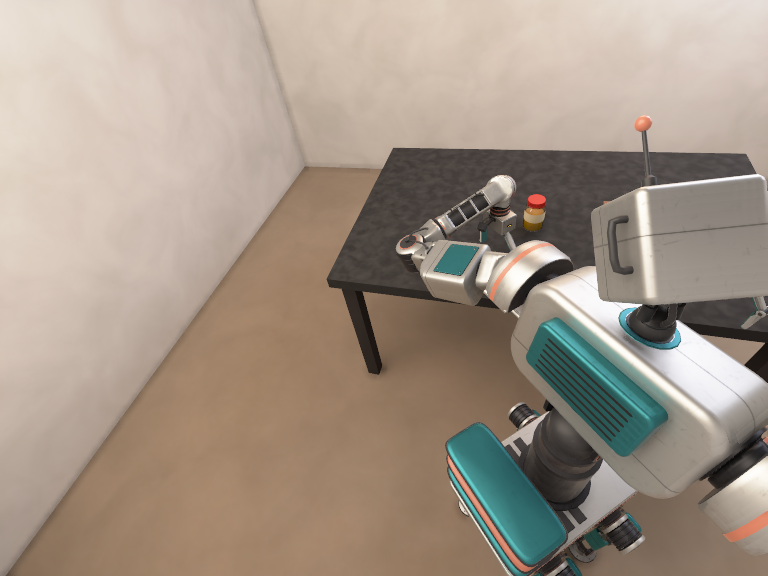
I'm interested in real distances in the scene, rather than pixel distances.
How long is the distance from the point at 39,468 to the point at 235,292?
1.30 m

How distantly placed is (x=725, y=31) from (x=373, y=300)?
2.44 m

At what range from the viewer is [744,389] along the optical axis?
0.62 m

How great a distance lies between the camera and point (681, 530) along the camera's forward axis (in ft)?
4.89

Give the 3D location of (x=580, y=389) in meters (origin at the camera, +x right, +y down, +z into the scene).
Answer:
(0.355, 0.184, 0.727)

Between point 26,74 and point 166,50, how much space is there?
2.514 ft

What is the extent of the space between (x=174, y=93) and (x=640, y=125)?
7.922 ft

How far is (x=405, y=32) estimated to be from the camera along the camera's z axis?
2.63 metres

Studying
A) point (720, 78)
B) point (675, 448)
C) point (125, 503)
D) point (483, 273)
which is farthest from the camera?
point (720, 78)

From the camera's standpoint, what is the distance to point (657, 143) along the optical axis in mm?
2699

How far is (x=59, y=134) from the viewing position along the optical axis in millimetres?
1707

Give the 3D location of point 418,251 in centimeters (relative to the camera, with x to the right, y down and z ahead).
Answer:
(10.0, -10.6, 116.6)

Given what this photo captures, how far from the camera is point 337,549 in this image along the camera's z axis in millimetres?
1603

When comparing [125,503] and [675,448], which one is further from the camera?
[125,503]

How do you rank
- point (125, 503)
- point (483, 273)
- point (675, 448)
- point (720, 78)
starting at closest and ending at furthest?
point (675, 448), point (483, 273), point (125, 503), point (720, 78)

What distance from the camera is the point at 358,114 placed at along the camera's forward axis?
10.337 ft

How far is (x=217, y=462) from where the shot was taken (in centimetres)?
191.3

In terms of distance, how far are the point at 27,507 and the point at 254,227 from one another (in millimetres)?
2016

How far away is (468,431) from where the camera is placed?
1.02 meters

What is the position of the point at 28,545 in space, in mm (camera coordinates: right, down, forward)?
(-1572, 1139, 1779)

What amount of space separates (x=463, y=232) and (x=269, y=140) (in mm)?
2114

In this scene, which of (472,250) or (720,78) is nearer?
(472,250)

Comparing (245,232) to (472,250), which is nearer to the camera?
(472,250)
